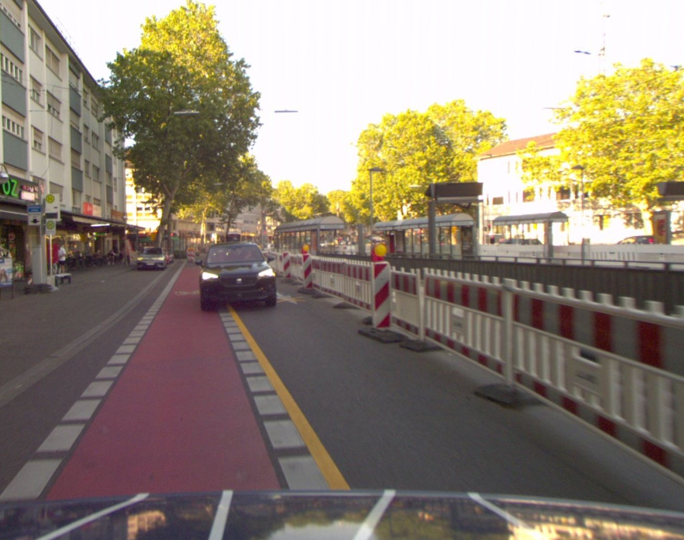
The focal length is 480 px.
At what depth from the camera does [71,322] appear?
32.8 feet

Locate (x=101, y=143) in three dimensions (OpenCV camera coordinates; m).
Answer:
(-21.37, -11.25, 38.37)

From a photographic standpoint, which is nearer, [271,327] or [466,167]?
[271,327]

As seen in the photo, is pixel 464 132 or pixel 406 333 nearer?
pixel 406 333

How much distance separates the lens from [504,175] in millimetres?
67359

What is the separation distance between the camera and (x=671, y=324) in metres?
9.57

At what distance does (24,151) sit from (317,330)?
2096cm

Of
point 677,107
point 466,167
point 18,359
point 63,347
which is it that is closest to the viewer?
point 18,359

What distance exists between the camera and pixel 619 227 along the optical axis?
59782 millimetres

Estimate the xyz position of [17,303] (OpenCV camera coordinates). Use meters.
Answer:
(-9.57, 1.04, 12.37)

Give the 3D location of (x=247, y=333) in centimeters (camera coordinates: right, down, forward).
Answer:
(-186, 120, 887)

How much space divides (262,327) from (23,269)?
16239mm

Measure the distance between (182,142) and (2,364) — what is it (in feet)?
108

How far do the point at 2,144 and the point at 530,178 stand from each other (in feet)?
167

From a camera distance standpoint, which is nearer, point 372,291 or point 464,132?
point 372,291

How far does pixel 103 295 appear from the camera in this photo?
15595mm

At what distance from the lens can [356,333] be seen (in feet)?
29.2

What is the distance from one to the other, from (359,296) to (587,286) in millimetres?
4528

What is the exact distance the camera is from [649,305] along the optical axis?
9871mm

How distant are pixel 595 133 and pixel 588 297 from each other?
39.2m

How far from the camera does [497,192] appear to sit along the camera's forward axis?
2680 inches

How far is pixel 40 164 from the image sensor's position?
24.1 metres

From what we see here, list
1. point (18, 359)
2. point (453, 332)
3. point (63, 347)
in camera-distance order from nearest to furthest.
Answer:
point (453, 332), point (18, 359), point (63, 347)
